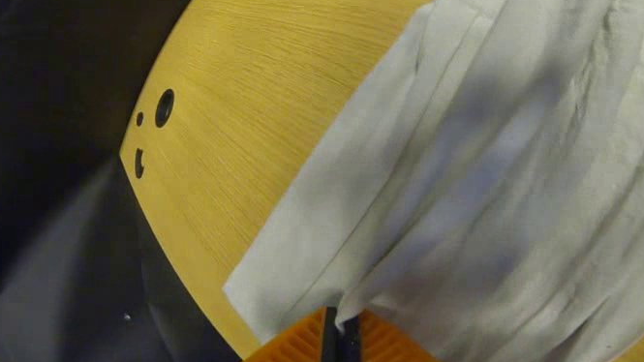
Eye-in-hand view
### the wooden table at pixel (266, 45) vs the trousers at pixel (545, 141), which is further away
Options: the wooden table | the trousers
the wooden table

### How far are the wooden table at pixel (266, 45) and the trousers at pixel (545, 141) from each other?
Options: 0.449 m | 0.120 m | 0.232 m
0.232 m

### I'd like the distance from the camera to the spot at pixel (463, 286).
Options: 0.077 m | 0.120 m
0.120 m

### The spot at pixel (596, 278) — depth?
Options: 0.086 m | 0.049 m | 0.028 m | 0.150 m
0.086 m

